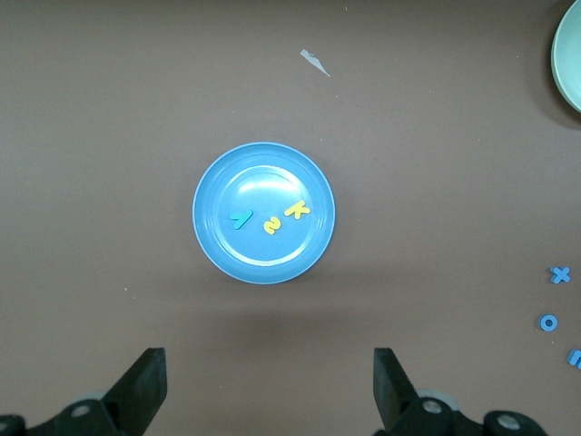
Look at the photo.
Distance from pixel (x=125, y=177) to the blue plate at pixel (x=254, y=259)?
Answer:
220 mm
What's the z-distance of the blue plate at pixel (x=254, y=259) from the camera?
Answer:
504 mm
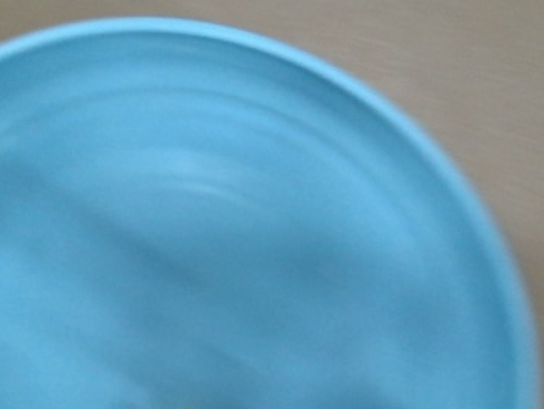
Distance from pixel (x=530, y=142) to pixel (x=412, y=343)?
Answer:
64 mm
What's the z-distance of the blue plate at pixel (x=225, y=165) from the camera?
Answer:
162 mm
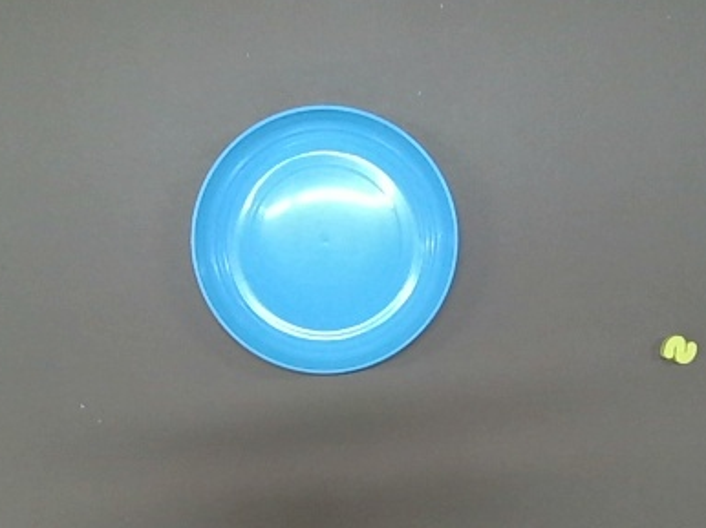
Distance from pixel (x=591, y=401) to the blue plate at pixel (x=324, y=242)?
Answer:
244 mm
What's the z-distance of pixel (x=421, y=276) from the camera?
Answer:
540 mm
